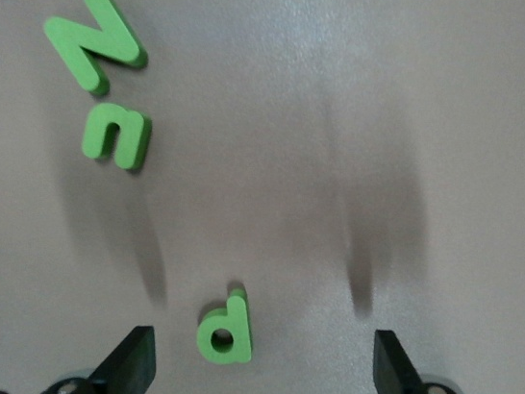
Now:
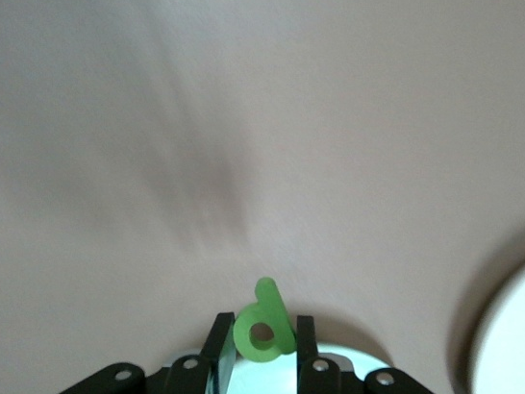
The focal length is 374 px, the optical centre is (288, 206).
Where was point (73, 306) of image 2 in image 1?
out of view
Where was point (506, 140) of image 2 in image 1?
out of view
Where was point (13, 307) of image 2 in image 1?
out of view
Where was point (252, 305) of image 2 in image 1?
moved
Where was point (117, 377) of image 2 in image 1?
on the gripper
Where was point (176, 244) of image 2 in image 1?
out of view
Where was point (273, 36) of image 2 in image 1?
out of view
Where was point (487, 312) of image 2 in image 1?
out of view
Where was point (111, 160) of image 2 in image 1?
out of view
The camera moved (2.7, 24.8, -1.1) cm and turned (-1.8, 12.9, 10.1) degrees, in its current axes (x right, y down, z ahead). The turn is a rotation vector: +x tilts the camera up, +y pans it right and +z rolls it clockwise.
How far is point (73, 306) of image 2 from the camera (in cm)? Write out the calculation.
In image 1: out of view, so can't triangulate
Estimated depth ≈ 21.5 cm
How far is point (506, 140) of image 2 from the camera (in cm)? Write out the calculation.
In image 1: out of view, so can't triangulate
Estimated depth ≈ 25.6 cm
